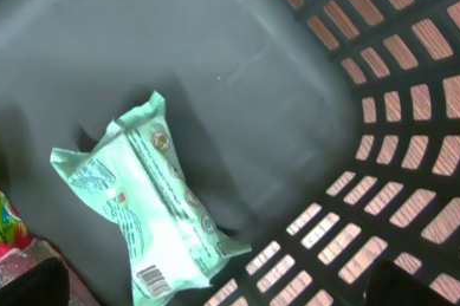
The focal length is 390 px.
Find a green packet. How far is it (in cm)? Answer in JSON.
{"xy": [124, 178], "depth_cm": 22.3}
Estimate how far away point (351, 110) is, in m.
0.266
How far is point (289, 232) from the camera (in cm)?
24.7
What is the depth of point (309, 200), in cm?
26.0
